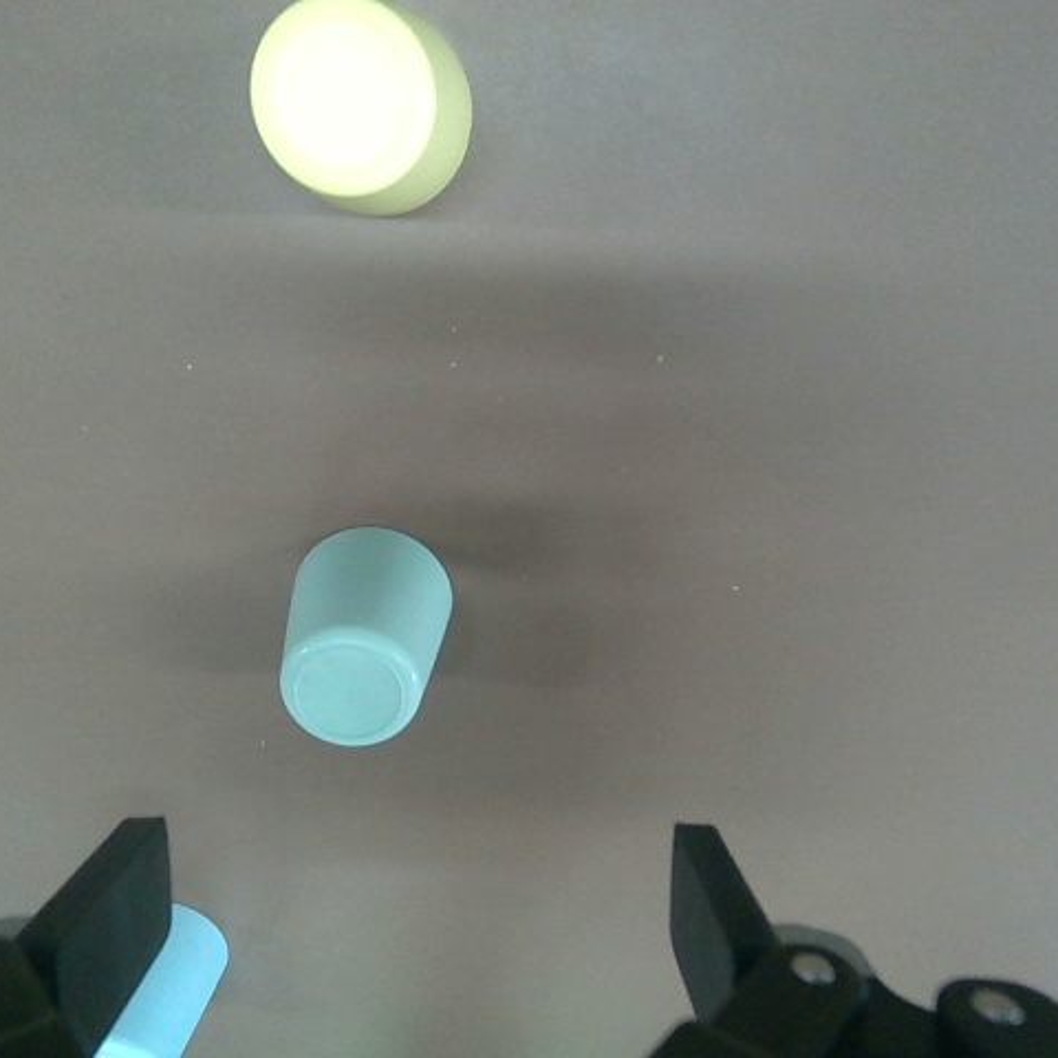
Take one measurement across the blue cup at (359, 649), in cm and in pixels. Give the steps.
Physical size ~ 10.1 cm
Opposite edges: (336, 743), (389, 530)
Size in the image = sqrt((389 - 336)**2 + (743 - 530)**2) = 219 px
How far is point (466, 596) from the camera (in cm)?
41.5
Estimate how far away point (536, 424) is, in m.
0.38
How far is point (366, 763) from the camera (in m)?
0.46
